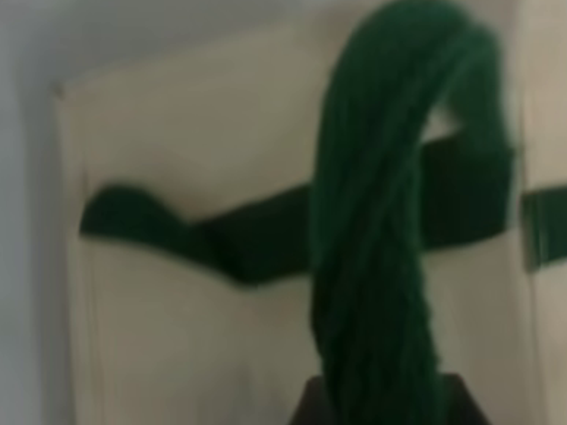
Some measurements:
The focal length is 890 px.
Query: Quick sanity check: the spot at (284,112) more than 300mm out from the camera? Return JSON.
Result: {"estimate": true}
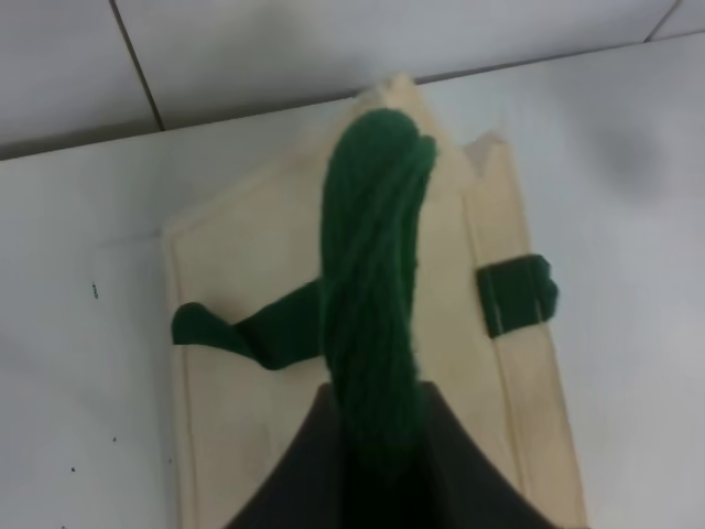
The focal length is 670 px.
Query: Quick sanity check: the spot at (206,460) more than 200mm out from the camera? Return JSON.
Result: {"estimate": true}
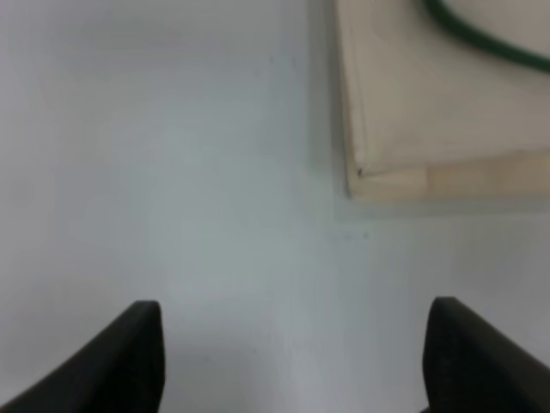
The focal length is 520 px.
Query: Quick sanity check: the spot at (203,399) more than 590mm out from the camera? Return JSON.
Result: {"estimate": false}
